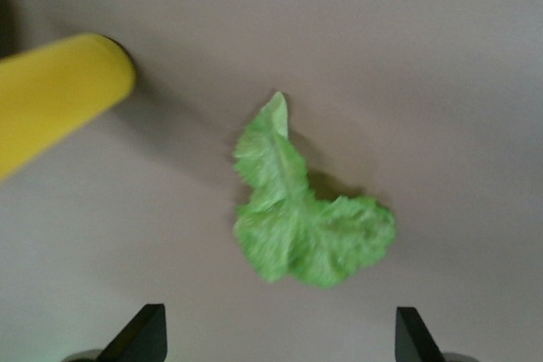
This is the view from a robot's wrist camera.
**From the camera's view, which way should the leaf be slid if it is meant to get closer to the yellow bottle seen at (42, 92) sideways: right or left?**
left

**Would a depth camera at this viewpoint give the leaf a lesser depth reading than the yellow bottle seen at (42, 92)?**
no

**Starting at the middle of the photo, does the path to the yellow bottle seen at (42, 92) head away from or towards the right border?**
away from

